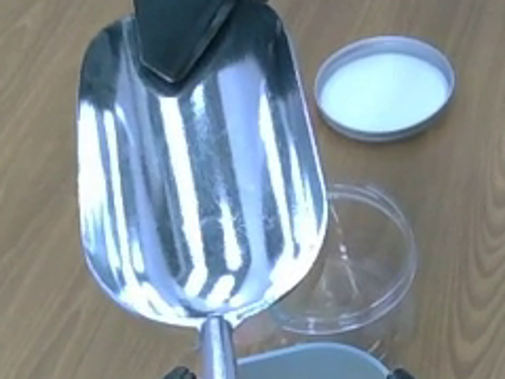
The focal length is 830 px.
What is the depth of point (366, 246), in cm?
44.9
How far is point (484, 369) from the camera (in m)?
0.40
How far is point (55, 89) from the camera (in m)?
0.57
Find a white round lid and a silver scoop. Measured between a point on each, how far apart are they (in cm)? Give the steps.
White round lid: at (385, 87), depth ~ 51.9 cm
Silver scoop: at (201, 193), depth ~ 21.4 cm
Difference across the image ~ 12.2 cm
Depth difference = 51.9 - 21.4 = 30.5 cm
Straight-line distance = sqrt(difference across the image**2 + depth difference**2) = sqrt(12.2**2 + 30.5**2) = 32.8 cm
